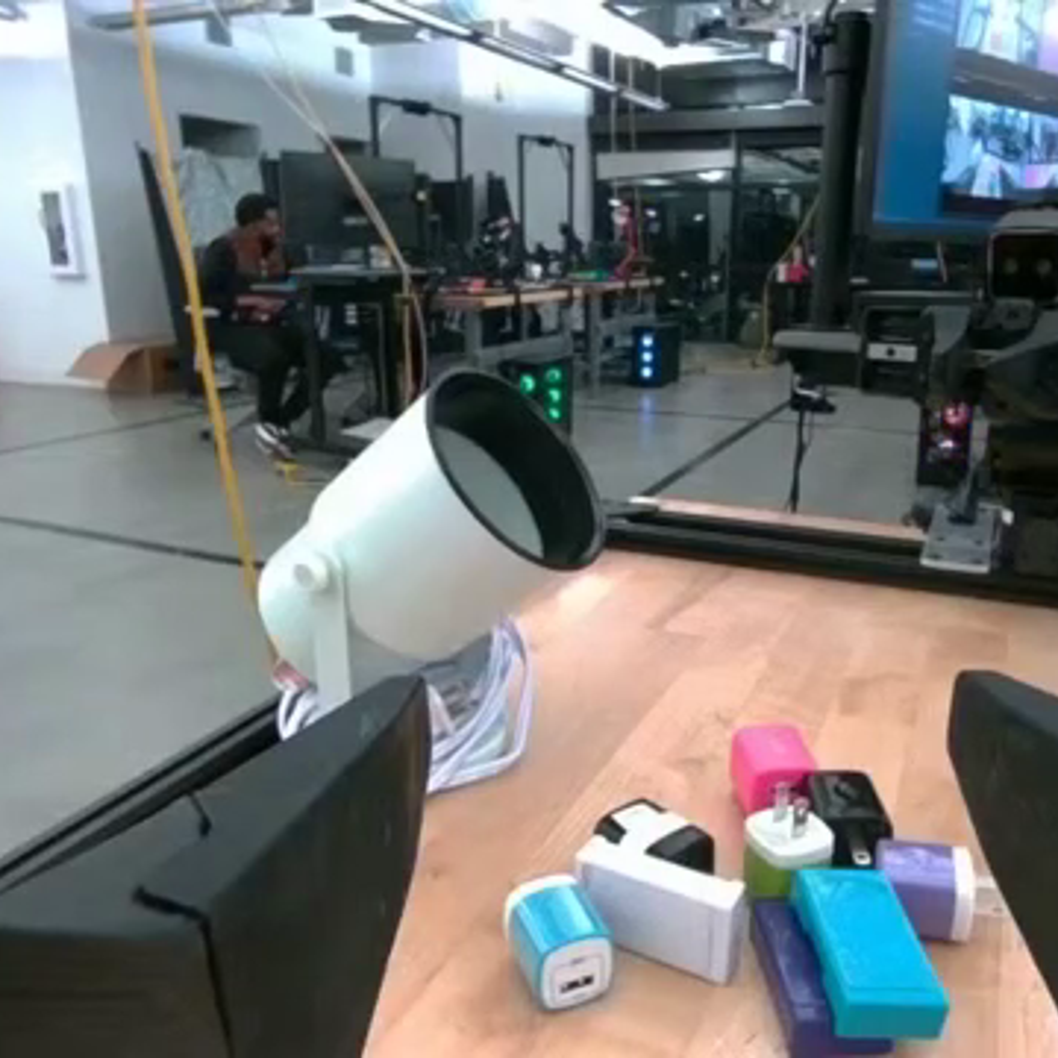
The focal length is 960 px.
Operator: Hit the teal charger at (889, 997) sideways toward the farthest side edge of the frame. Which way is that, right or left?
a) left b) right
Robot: a) left
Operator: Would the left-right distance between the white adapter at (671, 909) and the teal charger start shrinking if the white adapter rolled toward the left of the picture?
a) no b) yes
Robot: a) no
